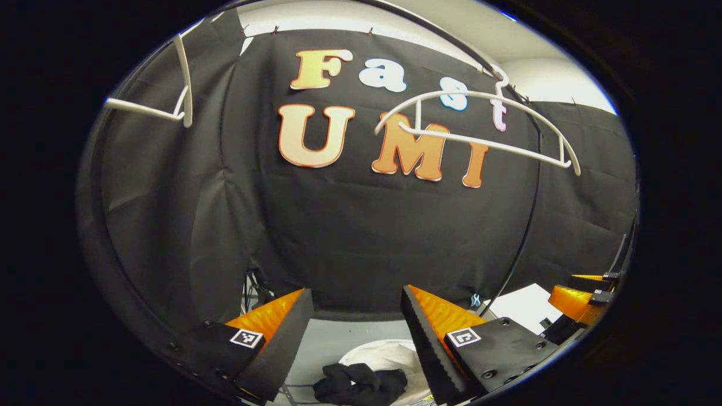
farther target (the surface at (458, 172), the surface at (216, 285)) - The surface at (458, 172).
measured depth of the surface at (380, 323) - 1.044 m.
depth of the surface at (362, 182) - 0.843 m.
